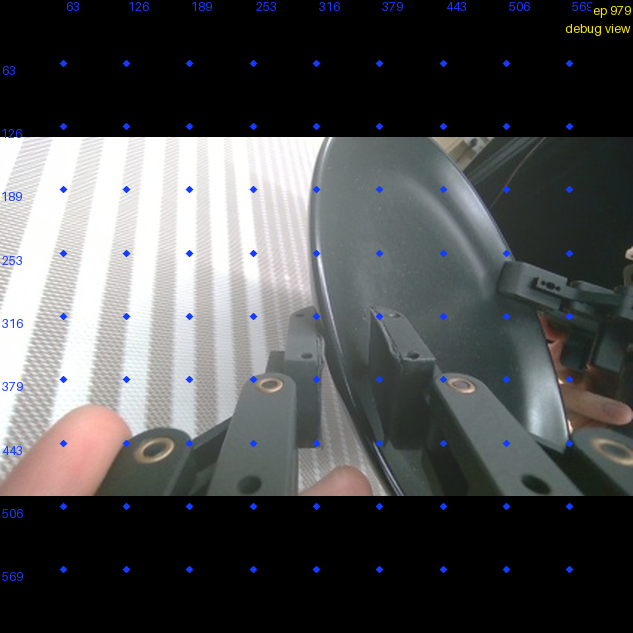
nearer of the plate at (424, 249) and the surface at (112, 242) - The surface at (112, 242)
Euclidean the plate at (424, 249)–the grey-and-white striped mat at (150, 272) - 6.4 in
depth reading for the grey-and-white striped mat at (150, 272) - 7.1 in
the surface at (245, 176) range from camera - 10.8 in
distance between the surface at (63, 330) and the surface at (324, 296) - 4.9 in
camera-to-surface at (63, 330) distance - 5.5 in
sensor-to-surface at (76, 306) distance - 5.8 in
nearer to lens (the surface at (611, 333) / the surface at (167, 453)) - The surface at (167, 453)
